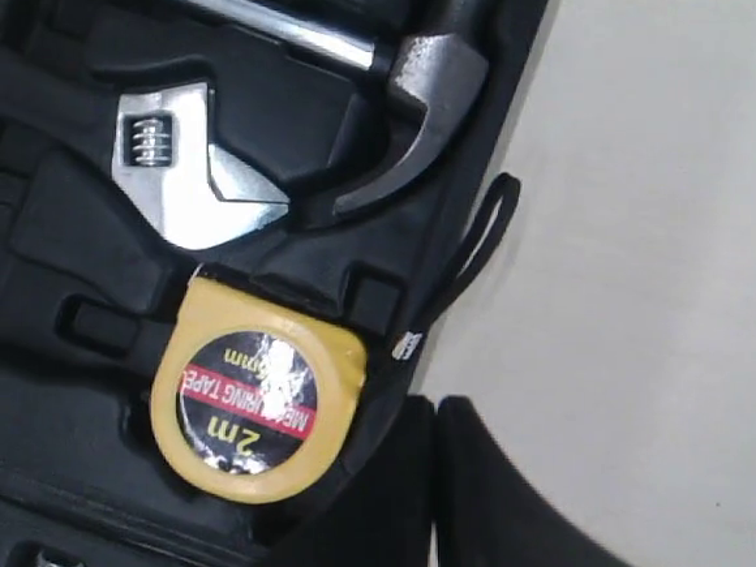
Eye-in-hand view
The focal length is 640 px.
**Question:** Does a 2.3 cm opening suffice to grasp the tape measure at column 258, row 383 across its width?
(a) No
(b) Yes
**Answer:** a

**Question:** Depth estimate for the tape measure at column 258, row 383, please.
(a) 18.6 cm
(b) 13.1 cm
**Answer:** a

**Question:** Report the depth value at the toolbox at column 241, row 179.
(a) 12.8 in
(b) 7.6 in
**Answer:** b

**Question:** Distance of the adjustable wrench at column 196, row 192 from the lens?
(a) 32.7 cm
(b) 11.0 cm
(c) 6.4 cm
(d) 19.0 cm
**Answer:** d

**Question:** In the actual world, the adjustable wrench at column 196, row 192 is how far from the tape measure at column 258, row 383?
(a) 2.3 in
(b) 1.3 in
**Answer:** a

